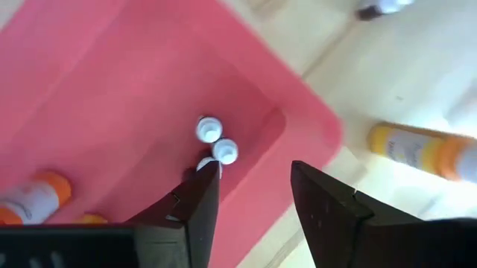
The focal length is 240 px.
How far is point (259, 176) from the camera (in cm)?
22.7
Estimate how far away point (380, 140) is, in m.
0.227
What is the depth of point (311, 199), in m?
0.089
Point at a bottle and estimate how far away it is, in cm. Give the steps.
Location: (32, 201)
Edge pixels: (23, 185), (45, 220)
Span in pixels = sqrt((45 - 23)^2 + (220 - 185)^2) = 41 px
Physical span ≈ 3.0 cm
Depth = focal length * physical span / span in pixels = 240 * 3.0 / 41 = 17.6 cm
